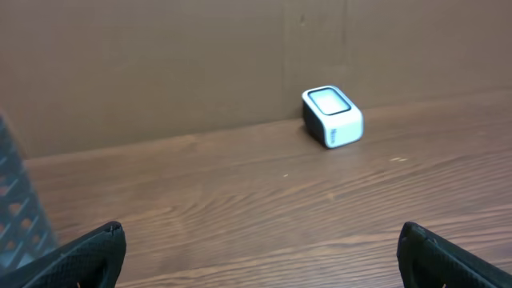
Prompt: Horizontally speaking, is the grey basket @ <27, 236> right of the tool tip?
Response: No.

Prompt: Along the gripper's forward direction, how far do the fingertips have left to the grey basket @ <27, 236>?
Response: Approximately 10.1 centimeters.

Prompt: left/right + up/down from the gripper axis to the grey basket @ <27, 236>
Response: Left: 20.7 centimeters, down: 10.5 centimeters.

